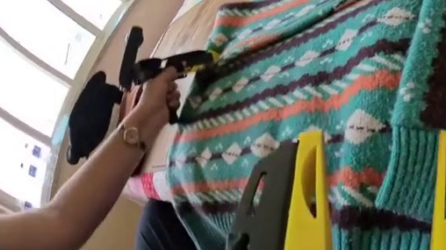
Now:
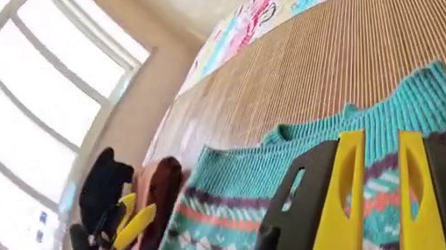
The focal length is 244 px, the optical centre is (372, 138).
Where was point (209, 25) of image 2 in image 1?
out of view
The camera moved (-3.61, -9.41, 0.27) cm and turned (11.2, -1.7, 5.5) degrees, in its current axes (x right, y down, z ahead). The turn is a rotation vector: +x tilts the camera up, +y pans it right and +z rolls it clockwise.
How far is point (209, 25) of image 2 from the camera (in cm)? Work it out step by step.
Match in image 1: out of view, so can't triangulate
Depth ≈ 166.6 cm
